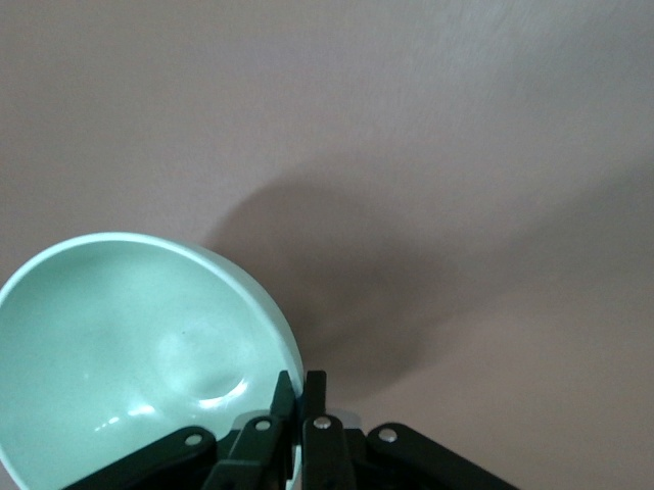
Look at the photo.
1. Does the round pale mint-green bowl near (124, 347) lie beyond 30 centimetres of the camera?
No
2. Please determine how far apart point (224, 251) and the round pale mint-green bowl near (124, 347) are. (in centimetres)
7.1 centimetres
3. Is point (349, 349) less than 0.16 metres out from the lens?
No
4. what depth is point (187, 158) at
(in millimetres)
220 millimetres
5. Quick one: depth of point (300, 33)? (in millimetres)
198 millimetres
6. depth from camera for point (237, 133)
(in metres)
0.213 metres
